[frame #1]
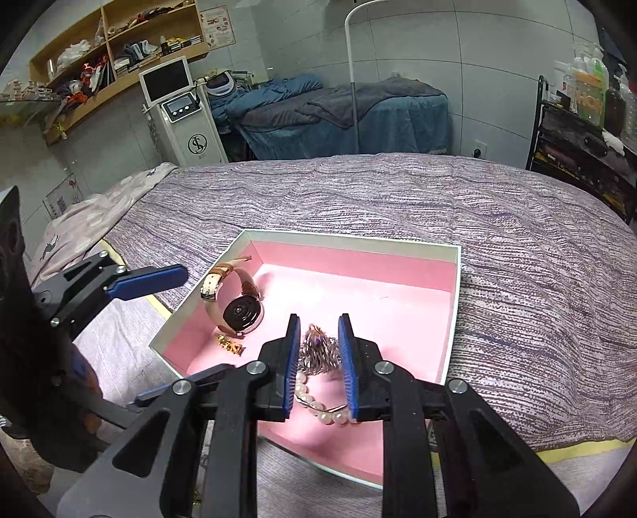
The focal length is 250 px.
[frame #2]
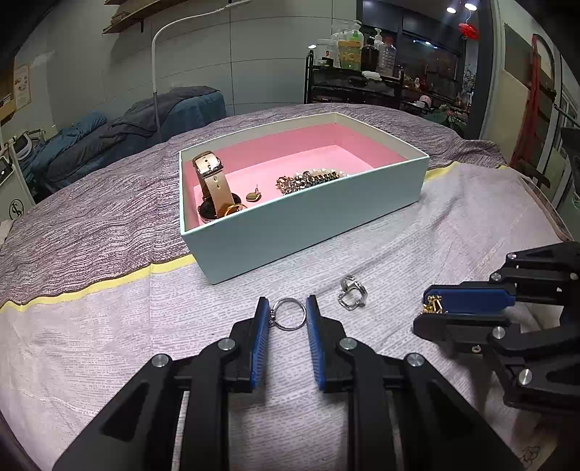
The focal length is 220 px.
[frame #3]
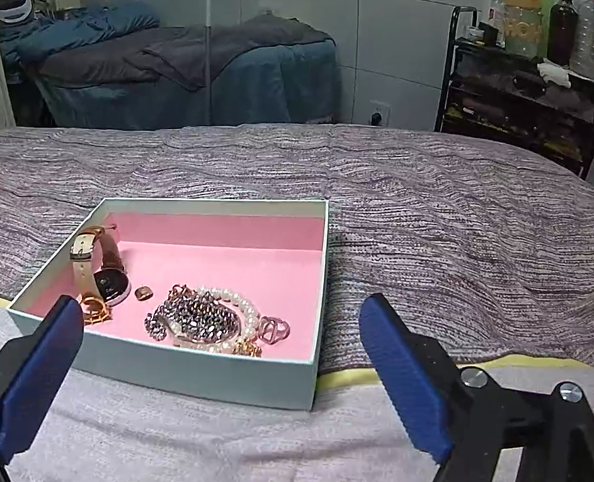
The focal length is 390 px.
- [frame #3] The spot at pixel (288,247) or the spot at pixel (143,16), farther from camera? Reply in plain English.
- Farther: the spot at pixel (143,16)
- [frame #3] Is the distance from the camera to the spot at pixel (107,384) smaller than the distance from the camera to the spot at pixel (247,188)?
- Yes
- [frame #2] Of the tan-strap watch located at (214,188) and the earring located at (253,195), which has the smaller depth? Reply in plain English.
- Closer: the tan-strap watch
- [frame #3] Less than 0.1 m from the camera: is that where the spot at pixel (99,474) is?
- No
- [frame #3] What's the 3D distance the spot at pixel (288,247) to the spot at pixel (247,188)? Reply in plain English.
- Estimated: 0.10 m.
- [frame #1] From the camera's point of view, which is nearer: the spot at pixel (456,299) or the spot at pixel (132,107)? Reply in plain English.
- Should be the spot at pixel (456,299).
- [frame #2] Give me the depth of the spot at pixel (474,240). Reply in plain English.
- 0.14 m from the camera.
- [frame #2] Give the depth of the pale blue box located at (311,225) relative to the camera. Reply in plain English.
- The pale blue box located at (311,225) sits about 0.15 m away.
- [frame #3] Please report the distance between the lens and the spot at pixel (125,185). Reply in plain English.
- I'd say 0.43 m.
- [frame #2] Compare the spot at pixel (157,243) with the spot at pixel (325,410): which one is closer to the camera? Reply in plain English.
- The spot at pixel (325,410) sits closer.
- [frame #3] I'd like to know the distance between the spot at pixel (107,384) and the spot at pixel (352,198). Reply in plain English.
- My estimate is 0.28 m.
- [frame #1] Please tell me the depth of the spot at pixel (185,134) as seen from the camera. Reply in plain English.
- Roughly 1.27 m.
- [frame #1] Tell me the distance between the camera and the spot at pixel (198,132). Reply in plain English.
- Approximately 1.33 m.
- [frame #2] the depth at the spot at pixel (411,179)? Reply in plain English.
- Roughly 0.16 m.
